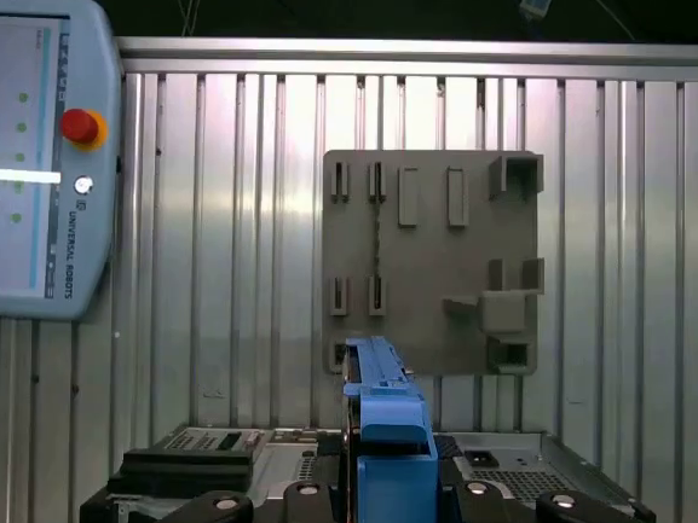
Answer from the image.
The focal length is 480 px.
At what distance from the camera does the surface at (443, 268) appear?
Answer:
I'd say 46 cm.
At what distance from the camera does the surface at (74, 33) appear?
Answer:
I'd say 44 cm.
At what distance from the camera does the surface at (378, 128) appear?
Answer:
I'd say 48 cm.
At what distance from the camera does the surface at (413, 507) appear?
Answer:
I'd say 12 cm.
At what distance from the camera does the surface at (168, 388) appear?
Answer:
I'd say 47 cm.
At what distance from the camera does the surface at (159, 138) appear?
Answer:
I'd say 49 cm.
